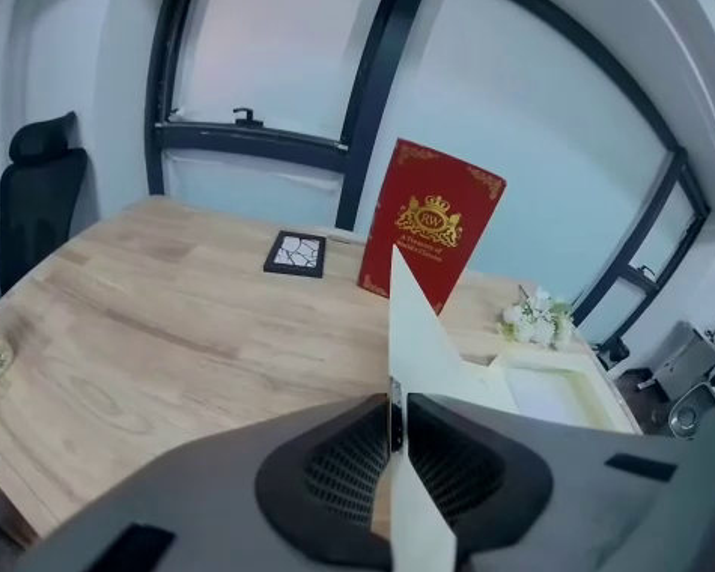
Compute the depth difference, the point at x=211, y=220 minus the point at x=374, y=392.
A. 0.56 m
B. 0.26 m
B. 0.26 m
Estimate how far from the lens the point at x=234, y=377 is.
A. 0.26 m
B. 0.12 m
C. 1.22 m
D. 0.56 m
A. 0.26 m
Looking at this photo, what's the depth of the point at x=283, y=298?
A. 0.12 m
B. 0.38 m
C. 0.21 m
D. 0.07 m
B. 0.38 m
